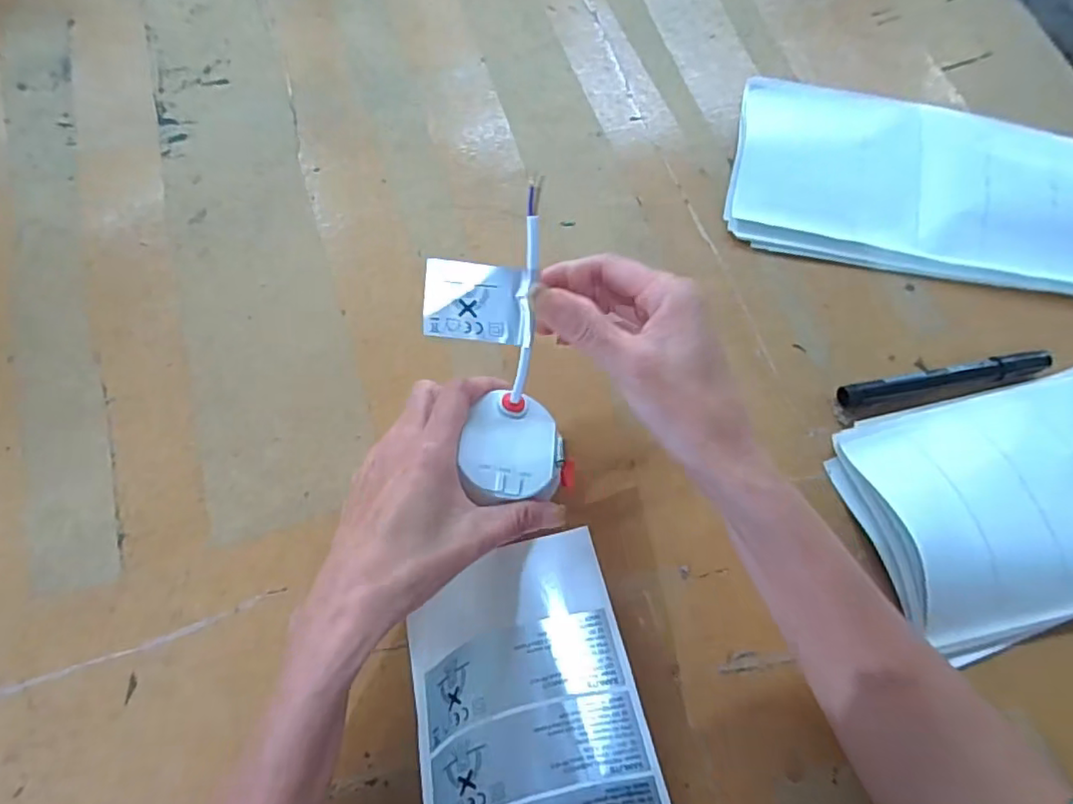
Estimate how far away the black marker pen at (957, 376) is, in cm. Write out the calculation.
Edge pixels: (836, 400), (1052, 357)
Physical size across the line of sight ≈ 14.0 cm
Apparent size = √((1052 − 836)² + (400 − 357)²) = 220 px
Focal length ≈ 610 px
Depth = focal length × physical size ÷ apparent size = 610 × 14.0 ÷ 220 = 38.8 cm
